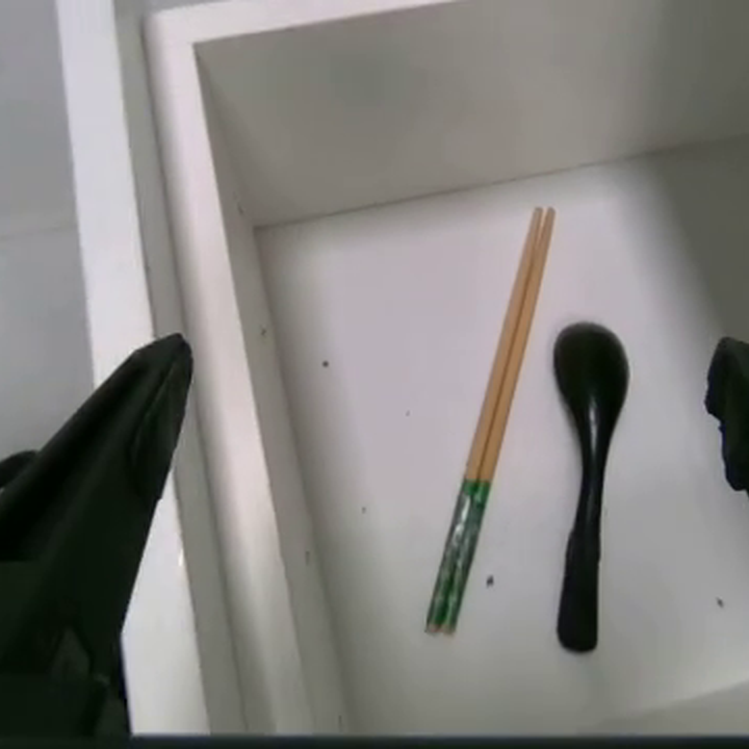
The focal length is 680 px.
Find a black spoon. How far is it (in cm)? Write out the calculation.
Pixel: (587, 352)
Endpoints: (591, 323), (596, 643)
Apparent size = √((596 − 591)² + (643 − 323)²) = 320 px
Actual size ≈ 15.0 cm
Depth = focal length × actual size ÷ apparent size = 680 × 15.0 ÷ 320 = 31.9 cm
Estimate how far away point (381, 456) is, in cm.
33.9
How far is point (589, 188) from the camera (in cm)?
36.5
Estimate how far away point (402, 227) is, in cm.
37.0
